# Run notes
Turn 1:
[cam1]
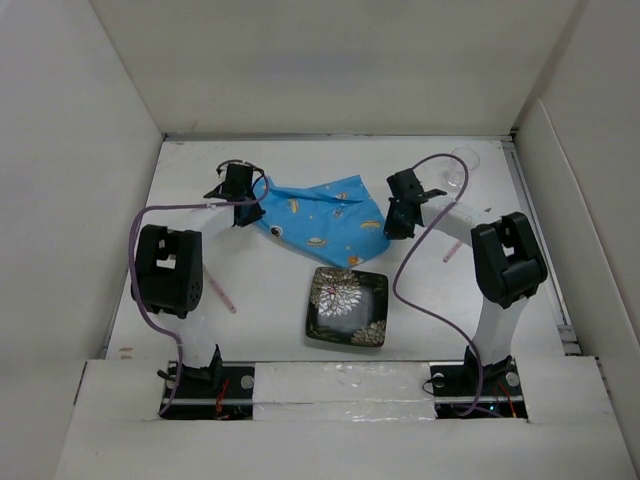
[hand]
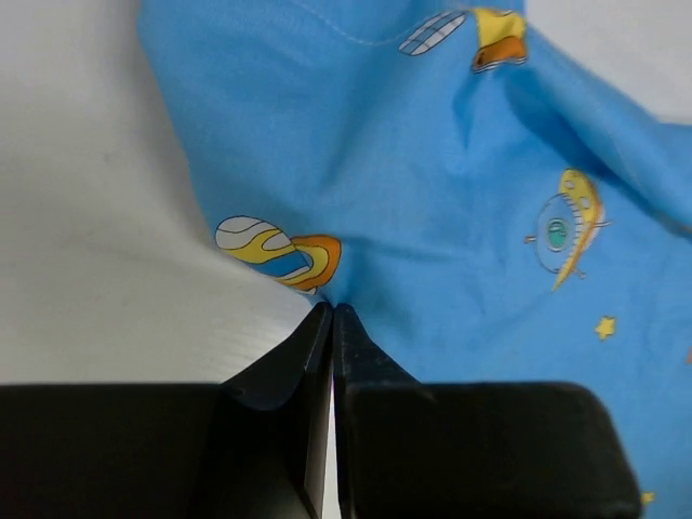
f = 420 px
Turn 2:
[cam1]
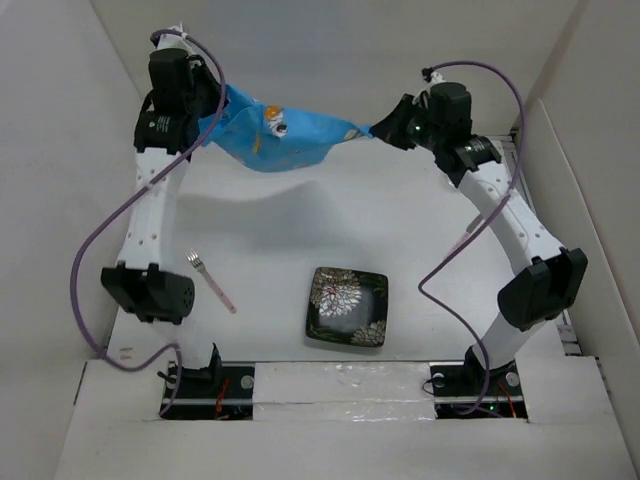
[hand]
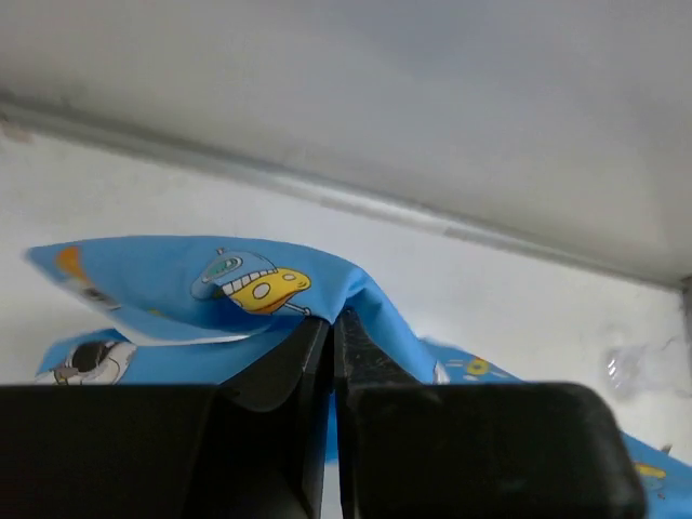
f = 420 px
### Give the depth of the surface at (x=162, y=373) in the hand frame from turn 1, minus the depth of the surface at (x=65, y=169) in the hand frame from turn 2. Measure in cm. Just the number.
-26.3

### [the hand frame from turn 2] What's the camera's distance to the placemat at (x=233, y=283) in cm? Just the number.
14.8

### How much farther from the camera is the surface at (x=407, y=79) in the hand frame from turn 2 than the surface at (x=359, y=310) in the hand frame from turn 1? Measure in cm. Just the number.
19.4

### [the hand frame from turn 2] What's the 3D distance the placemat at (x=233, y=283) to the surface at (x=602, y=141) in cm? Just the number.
44.3

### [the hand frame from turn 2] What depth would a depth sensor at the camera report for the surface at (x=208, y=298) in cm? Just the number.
15.1

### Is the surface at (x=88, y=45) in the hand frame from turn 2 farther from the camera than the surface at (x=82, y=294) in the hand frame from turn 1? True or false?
True.

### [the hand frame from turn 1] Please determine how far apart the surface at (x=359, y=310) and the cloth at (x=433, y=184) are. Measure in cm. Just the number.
6.1

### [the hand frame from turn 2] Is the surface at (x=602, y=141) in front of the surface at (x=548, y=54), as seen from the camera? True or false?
False.

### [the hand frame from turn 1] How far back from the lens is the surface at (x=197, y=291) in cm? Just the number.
16.9

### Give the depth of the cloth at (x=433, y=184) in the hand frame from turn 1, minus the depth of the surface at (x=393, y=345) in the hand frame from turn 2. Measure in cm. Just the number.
2.9

